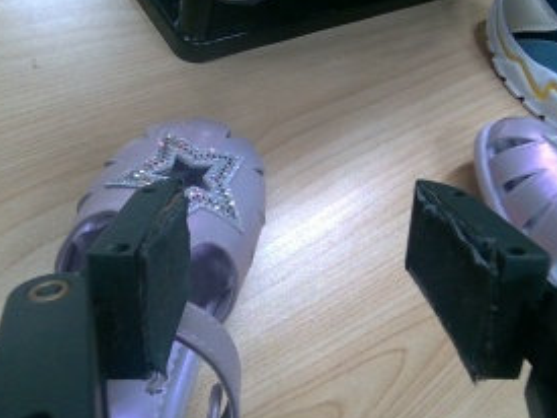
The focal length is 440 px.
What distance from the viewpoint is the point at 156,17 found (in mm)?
242

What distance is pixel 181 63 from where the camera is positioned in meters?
0.241

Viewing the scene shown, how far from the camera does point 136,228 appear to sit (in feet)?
0.264

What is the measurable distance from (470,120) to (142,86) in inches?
7.92

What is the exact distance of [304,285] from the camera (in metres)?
0.196

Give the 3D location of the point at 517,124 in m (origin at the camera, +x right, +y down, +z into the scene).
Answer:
(0.126, -0.044, 0.234)

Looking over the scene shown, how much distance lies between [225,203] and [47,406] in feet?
0.352

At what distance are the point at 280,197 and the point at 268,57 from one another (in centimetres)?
9.6

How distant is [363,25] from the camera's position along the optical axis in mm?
303

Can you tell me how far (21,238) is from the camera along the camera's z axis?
0.173 metres

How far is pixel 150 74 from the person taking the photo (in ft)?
0.761

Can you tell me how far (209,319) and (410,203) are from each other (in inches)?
6.46

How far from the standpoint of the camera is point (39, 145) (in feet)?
0.641

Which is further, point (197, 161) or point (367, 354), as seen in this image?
point (367, 354)

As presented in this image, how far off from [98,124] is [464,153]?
0.677 ft

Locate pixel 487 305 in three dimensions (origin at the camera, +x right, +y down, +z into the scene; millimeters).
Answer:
(37, 17, 78)

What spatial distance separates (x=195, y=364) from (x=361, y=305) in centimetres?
8.0

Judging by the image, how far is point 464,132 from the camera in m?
0.276

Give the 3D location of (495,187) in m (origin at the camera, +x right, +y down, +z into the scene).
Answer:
(0.110, -0.011, 0.226)

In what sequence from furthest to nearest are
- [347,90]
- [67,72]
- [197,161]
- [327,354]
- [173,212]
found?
1. [347,90]
2. [67,72]
3. [327,354]
4. [197,161]
5. [173,212]

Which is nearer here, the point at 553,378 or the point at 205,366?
the point at 553,378

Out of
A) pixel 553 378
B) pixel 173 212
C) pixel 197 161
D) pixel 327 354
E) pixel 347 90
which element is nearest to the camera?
pixel 553 378

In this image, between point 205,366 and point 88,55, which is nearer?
point 205,366
